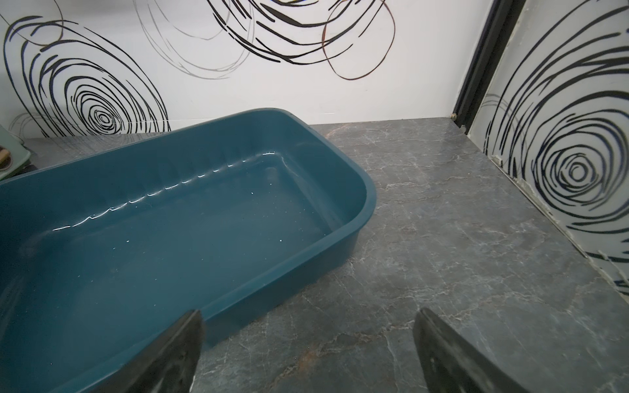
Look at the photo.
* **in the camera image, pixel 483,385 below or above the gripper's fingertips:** below
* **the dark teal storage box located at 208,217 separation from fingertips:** 20.8 cm
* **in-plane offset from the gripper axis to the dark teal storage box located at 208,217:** left: 12.1 cm, then down: 5.1 cm
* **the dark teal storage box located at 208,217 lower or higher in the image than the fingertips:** higher
